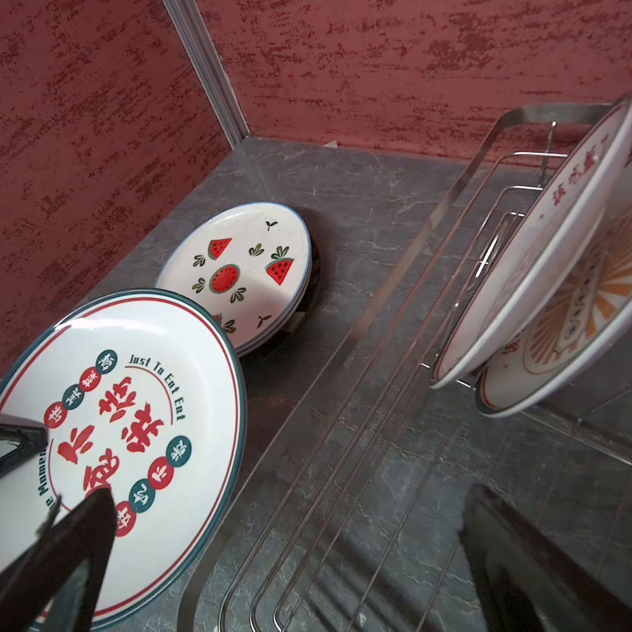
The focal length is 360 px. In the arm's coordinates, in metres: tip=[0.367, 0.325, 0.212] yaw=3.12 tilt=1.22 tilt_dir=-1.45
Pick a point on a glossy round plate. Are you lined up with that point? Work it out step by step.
Glossy round plate: pixel (111, 438)
Spot straight below the gripper: (392, 595)
Gap right in the image ≈ -0.169 m
Gap up in the image ≈ 0.080 m
Image right, in the arm's axes = (cos(yaw), sin(yaw)) = (cos(3.12), sin(3.12)) = (-1.000, 0.022)
Image up, in the arm's axes = (-sin(yaw), cos(yaw)) = (-0.022, -1.000)
Move = gap right × image right + gap up × image up = -0.169 × (-1.000, 0.022) + 0.080 × (-0.022, -1.000) = (0.167, -0.084) m
Goal = tip + move = (0.367, 0.325) + (0.167, -0.084) = (0.534, 0.241) m
Distance to move = √(0.167² + (-0.084)²) = 0.187 m
Lined up (within 0.02 m)? 0.187 ≥ 0.02, so no
